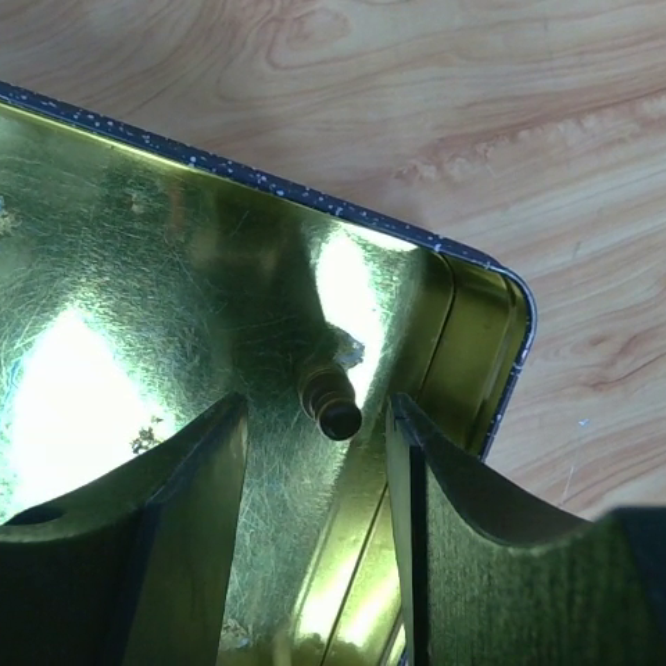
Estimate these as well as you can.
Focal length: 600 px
**If the jaws kept going straight ahead, would they pass within 4 cm of the square gold-coloured metal tin near <40, 276>?**
nope

**What's the along-axis gap between the gripper tips and the square gold-coloured metal tin near <40, 276> (cm)?**
3.3 cm

